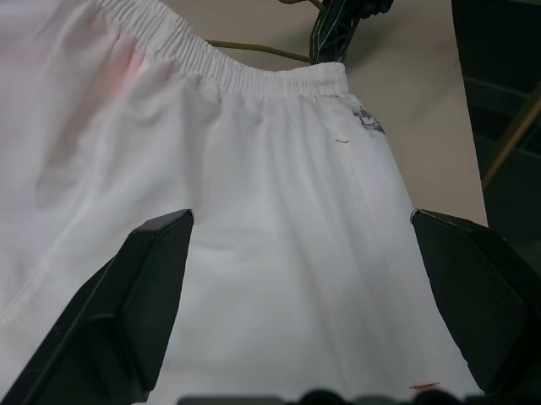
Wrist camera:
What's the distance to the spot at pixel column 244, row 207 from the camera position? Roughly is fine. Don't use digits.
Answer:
twenty centimetres
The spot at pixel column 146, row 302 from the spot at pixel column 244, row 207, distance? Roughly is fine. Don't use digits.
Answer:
fourteen centimetres
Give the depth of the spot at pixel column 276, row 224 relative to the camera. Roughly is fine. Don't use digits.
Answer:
twenty centimetres
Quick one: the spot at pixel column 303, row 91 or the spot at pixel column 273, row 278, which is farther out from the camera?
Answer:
the spot at pixel column 303, row 91
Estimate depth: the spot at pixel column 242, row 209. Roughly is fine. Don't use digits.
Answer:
twenty centimetres
